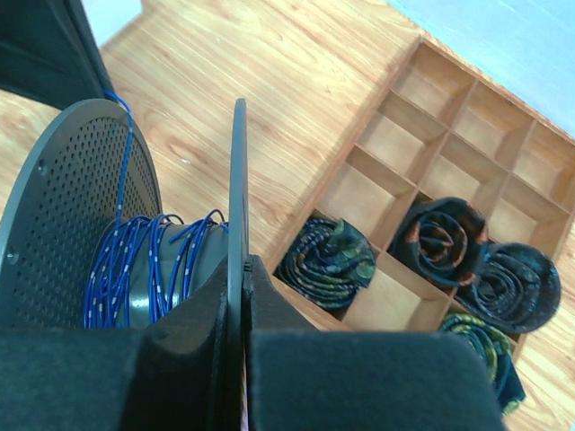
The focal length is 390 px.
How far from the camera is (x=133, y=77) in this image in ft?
1.418

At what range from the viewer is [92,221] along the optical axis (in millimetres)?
149

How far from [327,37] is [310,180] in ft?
0.651

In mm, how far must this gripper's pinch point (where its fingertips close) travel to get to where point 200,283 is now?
20

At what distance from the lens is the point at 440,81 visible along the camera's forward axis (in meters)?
0.506

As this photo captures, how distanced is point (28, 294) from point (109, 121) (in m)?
0.081

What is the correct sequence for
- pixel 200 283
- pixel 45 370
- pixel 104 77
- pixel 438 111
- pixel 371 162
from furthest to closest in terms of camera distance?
pixel 438 111
pixel 371 162
pixel 104 77
pixel 200 283
pixel 45 370

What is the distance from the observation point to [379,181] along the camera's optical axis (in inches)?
17.95

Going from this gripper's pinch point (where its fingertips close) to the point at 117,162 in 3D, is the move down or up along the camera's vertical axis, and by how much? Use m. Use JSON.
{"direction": "up", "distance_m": 0.042}

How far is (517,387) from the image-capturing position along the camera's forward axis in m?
0.376

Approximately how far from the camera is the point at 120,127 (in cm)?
17.1

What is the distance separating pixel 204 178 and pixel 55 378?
0.405 meters

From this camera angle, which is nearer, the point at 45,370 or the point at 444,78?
the point at 45,370

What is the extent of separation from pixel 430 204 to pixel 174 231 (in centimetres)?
29.1

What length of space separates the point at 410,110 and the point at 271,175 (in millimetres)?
176

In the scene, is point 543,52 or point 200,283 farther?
point 543,52

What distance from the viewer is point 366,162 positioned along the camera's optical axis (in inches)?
17.22

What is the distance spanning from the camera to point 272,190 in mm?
438

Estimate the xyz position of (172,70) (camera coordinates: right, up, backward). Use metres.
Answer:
(-0.135, 0.171, -0.445)

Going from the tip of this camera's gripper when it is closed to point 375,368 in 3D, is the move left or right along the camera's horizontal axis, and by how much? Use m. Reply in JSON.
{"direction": "right", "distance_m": 0.024}

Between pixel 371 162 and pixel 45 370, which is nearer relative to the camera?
pixel 45 370

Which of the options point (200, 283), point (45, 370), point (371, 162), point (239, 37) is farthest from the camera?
point (239, 37)

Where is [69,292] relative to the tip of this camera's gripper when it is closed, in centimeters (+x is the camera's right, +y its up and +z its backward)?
(-6.2, -0.9, 1.4)

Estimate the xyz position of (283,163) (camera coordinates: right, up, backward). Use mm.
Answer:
(-6, 60, -448)

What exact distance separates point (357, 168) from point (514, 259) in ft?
0.624

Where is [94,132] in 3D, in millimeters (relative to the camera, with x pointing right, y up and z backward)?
(-77, 33, -148)

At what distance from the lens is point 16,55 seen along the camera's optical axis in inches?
7.09
